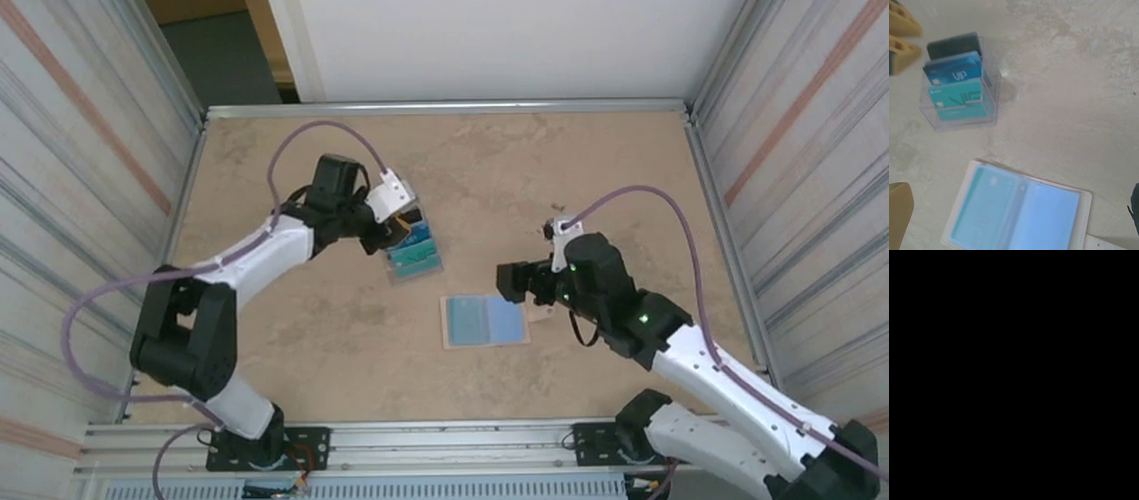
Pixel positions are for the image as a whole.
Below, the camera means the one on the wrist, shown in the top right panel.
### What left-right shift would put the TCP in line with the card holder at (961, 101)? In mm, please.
left: 90 mm

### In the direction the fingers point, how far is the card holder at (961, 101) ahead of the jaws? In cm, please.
22.7 cm

